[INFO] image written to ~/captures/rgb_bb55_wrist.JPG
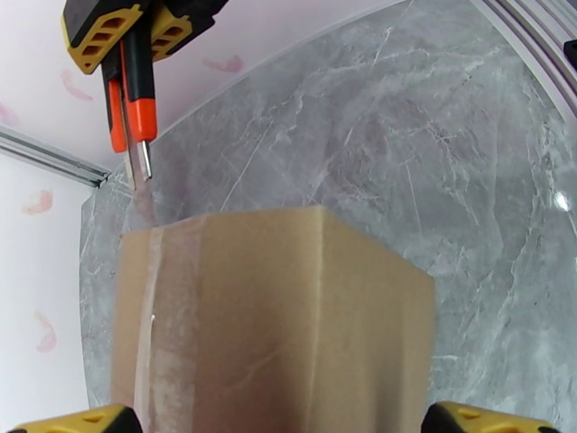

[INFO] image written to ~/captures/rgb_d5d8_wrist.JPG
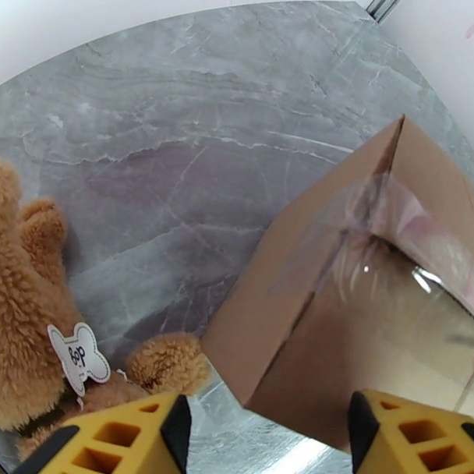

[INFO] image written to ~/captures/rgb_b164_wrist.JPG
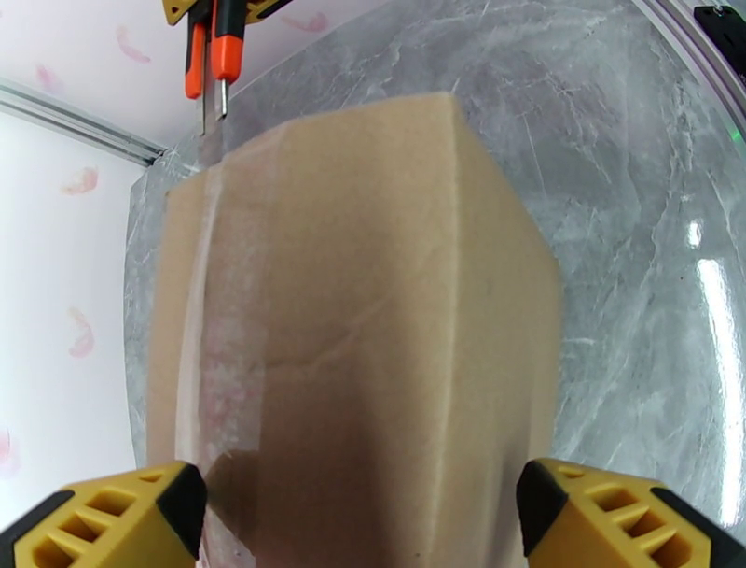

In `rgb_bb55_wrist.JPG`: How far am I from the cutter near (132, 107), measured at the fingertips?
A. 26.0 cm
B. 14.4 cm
B. 14.4 cm
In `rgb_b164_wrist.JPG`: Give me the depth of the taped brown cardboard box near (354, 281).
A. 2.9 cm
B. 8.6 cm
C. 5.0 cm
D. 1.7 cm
B. 8.6 cm
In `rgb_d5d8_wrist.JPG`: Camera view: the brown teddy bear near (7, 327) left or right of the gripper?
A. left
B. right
A. left
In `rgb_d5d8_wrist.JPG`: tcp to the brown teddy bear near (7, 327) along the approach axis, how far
1.9 cm
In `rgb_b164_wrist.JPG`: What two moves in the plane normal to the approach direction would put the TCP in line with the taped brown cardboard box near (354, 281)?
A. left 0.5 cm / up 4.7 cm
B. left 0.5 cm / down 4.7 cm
A. left 0.5 cm / up 4.7 cm
